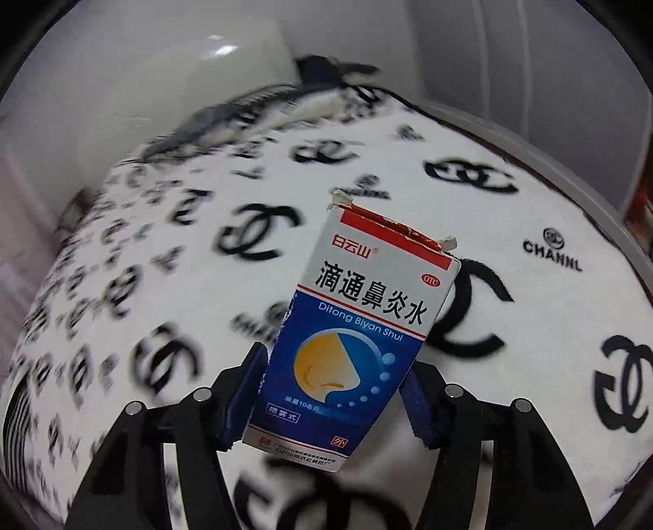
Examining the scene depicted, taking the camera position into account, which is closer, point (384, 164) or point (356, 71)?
point (384, 164)

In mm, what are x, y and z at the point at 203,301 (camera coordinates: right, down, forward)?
(-132, 19, 240)

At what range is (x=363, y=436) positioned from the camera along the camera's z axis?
0.307 feet

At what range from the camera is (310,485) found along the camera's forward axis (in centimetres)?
12.4

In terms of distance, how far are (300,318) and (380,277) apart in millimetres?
31

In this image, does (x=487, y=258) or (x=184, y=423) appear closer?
(x=184, y=423)

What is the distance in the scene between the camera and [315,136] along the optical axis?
0.384 m

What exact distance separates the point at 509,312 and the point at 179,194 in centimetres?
55.2

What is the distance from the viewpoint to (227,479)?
0.446ft

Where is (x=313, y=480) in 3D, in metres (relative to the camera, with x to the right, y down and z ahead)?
(-0.010, 0.129, 0.126)

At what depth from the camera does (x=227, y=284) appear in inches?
9.55

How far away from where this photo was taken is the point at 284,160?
362 mm

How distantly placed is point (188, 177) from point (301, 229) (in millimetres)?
393

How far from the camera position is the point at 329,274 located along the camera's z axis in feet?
0.277

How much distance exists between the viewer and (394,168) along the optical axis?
0.275 metres

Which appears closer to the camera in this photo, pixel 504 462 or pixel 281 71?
pixel 504 462

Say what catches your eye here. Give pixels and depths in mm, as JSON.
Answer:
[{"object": "small cardboard medicine box", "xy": [355, 331], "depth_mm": 86}]

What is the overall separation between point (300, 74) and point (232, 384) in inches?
72.46
